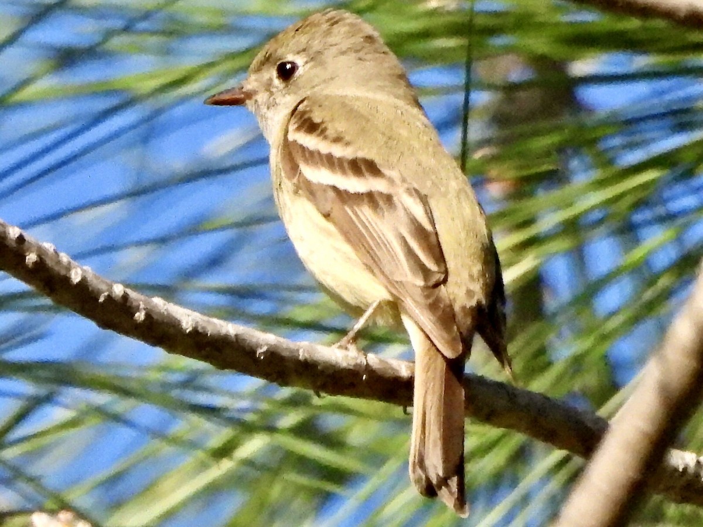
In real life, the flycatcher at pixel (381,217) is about 128 mm long.
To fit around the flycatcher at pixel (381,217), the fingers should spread 45 mm.
